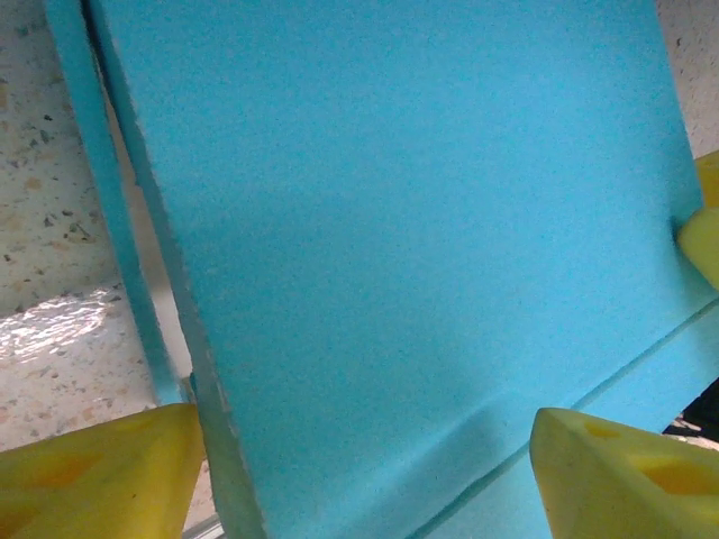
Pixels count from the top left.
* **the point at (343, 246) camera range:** 88 millimeters.
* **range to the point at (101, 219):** 113 millimeters.
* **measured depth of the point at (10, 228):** 103 millimeters.
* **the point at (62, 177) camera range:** 105 millimeters.
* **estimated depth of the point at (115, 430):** 77 millimeters.
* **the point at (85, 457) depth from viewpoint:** 70 millimeters.
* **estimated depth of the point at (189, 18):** 75 millimeters.
